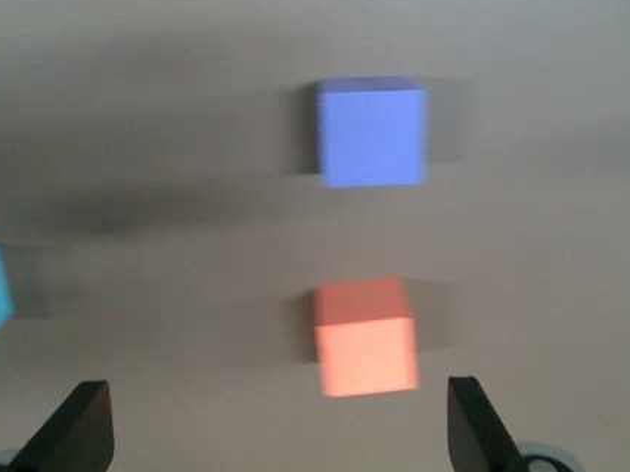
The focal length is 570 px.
Seen from the camera, the blue block at pixel (x=371, y=118) lies at a depth of thirteen inches.
The orange block at pixel (x=365, y=329) is at a depth of fifteen inches.
The direct distance between the blue block at pixel (x=371, y=118) and the orange block at pixel (x=365, y=329) works out to six inches.
The breadth of the orange block at pixel (x=365, y=329) is about three inches.
